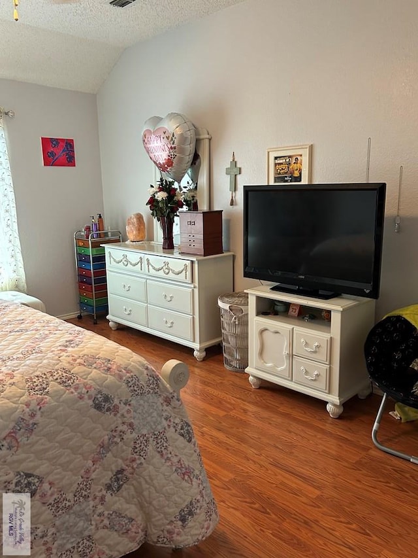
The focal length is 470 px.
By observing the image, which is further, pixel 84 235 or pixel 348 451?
pixel 84 235

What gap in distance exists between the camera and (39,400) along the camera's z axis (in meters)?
1.44

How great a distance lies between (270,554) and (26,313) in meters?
1.51

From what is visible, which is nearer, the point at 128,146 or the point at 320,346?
the point at 320,346

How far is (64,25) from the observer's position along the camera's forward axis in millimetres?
3750

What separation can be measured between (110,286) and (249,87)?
215 centimetres

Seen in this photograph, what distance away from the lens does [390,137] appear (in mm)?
2787

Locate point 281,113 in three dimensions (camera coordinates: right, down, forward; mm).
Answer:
(512, -1172, 3334)

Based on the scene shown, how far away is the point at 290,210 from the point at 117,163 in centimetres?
239

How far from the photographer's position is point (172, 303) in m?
3.80

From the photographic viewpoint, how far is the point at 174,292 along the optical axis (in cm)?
375

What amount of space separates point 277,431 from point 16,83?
147 inches

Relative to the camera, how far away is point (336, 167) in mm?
3066

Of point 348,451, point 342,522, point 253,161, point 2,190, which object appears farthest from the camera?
point 2,190

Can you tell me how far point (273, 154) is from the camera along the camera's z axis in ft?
11.2

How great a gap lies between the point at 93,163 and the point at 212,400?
118 inches

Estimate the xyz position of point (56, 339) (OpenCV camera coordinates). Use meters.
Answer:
(-0.60, 0.24, 1.86)

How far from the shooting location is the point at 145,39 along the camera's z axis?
4188 mm

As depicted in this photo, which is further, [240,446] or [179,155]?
[179,155]

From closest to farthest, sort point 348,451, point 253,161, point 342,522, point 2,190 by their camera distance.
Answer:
1. point 342,522
2. point 348,451
3. point 253,161
4. point 2,190

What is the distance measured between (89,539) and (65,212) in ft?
12.2

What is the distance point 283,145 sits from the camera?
132 inches

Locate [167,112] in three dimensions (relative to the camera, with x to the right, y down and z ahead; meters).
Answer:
(-0.37, -1.48, 4.16)
